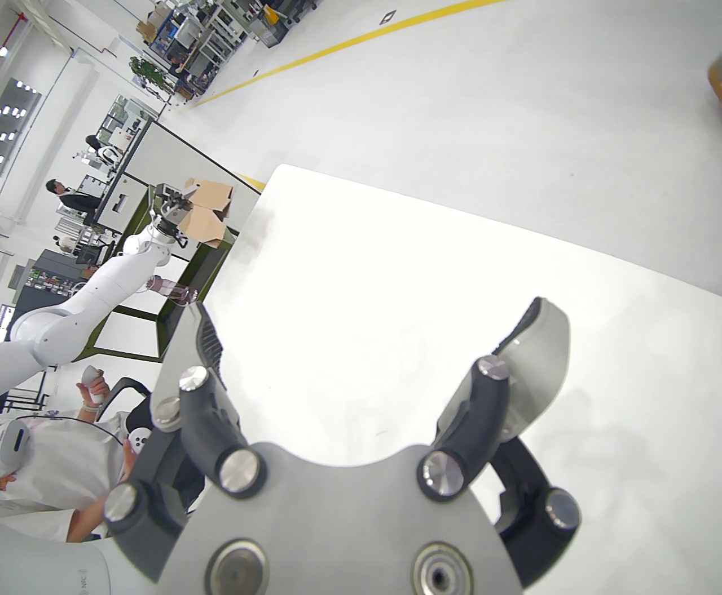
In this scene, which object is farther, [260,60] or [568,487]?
[260,60]

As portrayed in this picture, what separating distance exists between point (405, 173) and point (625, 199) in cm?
85.9

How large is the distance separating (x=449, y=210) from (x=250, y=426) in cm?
50.4

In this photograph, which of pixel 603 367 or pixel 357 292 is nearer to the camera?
pixel 603 367

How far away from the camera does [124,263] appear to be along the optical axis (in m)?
0.654

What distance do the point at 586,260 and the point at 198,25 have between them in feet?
19.748

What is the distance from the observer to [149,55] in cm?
425.8

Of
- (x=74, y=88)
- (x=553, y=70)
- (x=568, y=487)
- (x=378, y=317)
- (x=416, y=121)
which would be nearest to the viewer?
(x=568, y=487)

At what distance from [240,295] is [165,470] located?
2.053 feet

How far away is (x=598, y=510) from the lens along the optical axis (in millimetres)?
189

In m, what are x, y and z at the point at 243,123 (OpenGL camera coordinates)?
(-1.320, 1.863, -3.131)

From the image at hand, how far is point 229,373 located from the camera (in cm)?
58.0

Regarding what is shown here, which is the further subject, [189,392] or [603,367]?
[603,367]

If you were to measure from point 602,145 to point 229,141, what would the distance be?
11.531 feet

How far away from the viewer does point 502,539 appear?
0.201ft

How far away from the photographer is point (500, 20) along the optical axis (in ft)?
4.238

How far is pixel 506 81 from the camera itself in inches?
44.99

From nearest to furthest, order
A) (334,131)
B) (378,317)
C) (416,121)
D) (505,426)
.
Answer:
(505,426) → (378,317) → (416,121) → (334,131)

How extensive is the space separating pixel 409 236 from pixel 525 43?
4.791 ft

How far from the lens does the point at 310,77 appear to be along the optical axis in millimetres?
2444

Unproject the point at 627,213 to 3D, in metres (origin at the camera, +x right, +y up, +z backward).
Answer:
(0.796, 0.193, -0.722)

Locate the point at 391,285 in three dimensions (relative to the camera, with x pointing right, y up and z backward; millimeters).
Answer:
(53, -6, -391)

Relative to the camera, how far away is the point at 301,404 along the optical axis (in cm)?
42.7
